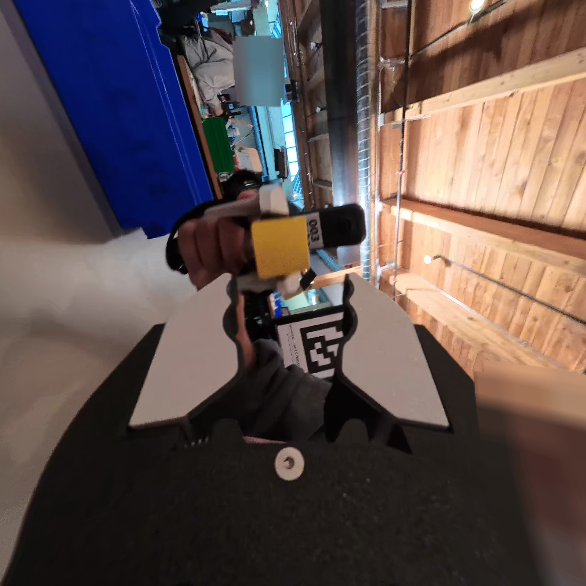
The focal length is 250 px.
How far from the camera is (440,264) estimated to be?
12.098 feet

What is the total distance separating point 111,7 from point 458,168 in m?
3.73

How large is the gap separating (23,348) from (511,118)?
353.4 centimetres

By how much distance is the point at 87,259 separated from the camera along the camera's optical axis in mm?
241

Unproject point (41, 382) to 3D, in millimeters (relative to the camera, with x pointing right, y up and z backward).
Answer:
(-171, -61, -167)

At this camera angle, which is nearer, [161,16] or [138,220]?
[138,220]

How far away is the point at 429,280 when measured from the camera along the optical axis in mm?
4000

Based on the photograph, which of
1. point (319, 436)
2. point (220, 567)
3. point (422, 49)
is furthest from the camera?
point (422, 49)

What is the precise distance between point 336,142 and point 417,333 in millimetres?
4537

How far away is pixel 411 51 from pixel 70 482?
189.65 inches

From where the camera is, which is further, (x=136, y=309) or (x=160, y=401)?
(x=136, y=309)

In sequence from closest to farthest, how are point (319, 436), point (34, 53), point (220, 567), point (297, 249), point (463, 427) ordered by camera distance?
1. point (220, 567)
2. point (463, 427)
3. point (297, 249)
4. point (34, 53)
5. point (319, 436)

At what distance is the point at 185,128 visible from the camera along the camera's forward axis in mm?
443

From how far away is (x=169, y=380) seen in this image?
70mm

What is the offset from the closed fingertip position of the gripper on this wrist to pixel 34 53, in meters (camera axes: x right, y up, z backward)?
(-0.249, 0.221, -0.094)

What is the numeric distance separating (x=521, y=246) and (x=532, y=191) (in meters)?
0.62

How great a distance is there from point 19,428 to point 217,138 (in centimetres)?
167.5

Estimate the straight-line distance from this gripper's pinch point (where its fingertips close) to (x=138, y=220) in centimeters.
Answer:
27.3

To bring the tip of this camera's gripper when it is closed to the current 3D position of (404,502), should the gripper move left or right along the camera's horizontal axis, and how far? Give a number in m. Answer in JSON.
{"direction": "right", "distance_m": 0.021}

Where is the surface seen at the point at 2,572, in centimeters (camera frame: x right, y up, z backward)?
(-14.6, -14.1, -12.4)

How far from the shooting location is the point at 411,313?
4406mm

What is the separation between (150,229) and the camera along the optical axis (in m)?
0.32

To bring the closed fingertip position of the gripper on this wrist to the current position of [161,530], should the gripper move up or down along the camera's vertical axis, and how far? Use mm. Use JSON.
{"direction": "down", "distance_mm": 49}

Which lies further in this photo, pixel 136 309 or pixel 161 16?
pixel 161 16

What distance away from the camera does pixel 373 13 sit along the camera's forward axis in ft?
9.20

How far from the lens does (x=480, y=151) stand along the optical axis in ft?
8.78

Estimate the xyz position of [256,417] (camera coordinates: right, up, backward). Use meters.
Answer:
(-0.061, -0.209, -0.412)
